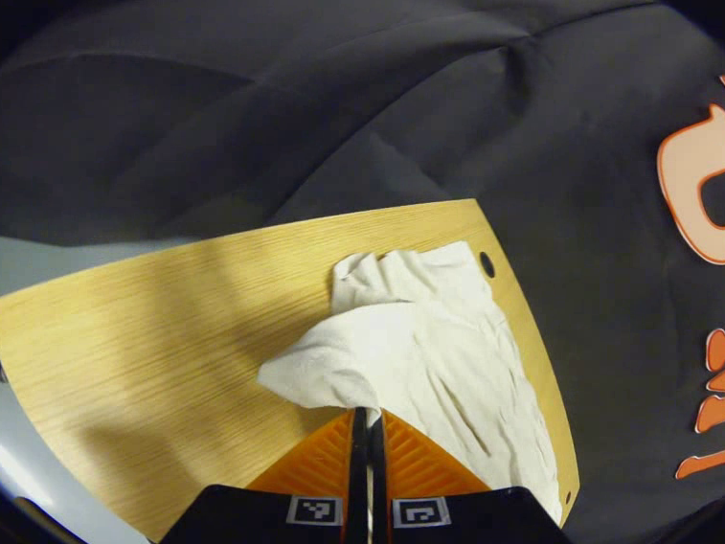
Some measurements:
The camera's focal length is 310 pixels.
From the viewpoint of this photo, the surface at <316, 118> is 50 centimeters away.
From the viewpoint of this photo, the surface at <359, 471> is 8 centimeters away.
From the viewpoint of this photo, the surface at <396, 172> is 61 centimeters away.
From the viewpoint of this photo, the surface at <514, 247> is 66 centimeters away.
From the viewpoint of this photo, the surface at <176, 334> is 15 centimeters away.
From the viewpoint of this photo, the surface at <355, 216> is 32 centimeters away.
